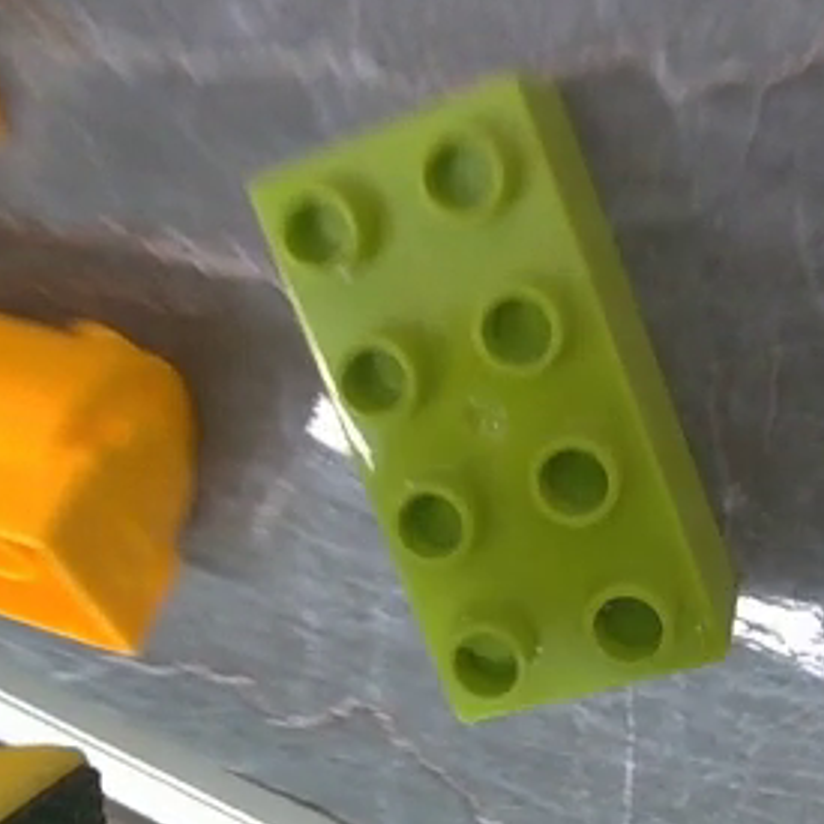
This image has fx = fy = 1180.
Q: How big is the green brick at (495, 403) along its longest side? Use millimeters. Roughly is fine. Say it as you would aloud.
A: sixty-three millimetres
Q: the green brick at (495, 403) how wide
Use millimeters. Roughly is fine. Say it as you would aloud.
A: thirty-three millimetres
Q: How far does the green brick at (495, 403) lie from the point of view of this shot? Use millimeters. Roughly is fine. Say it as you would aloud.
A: one hundred twenty millimetres
